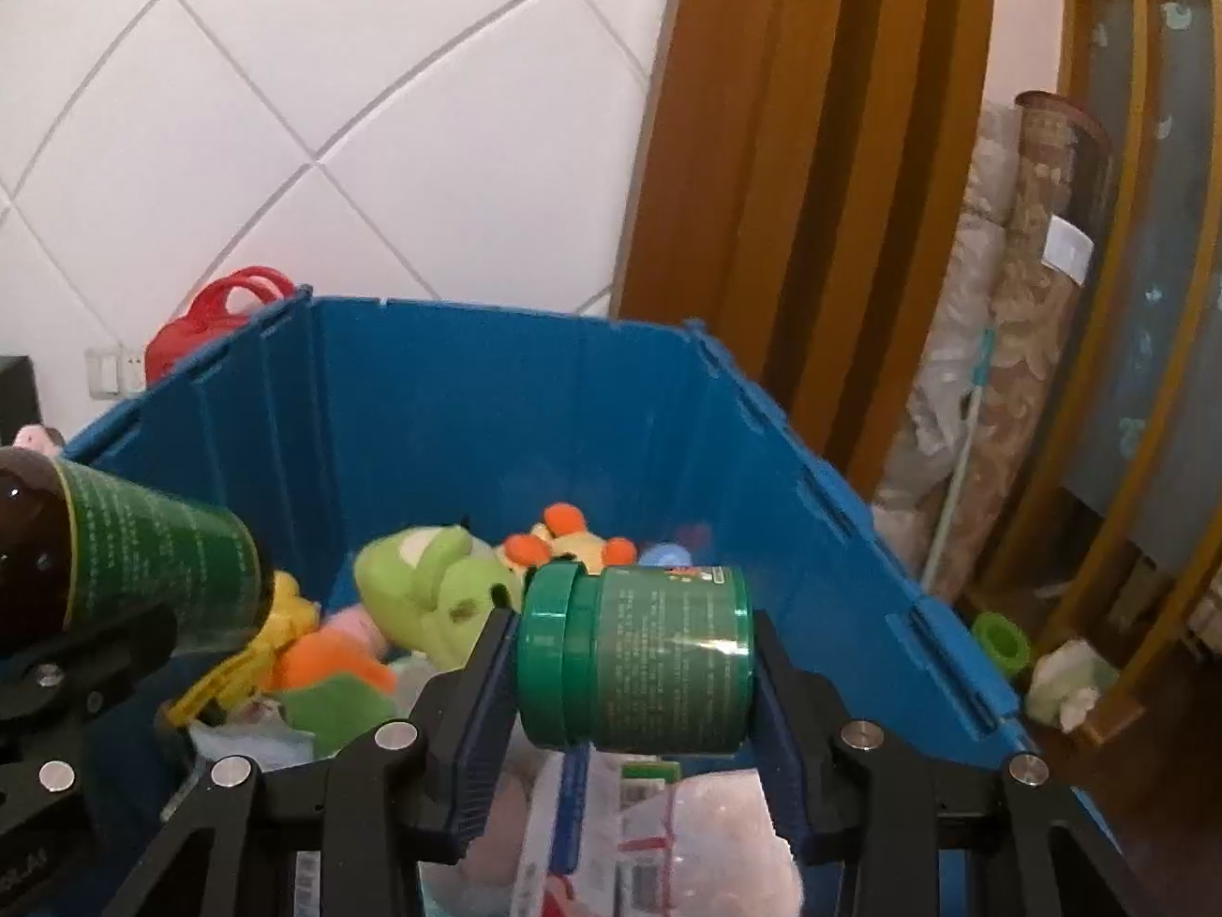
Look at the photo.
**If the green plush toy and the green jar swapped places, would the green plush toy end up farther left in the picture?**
no

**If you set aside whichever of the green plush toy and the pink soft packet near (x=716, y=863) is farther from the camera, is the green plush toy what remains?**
no

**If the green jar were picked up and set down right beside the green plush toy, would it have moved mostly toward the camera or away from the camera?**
away from the camera

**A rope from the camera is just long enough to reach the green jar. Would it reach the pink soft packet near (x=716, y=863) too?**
no

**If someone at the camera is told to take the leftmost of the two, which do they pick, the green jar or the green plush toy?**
the green plush toy

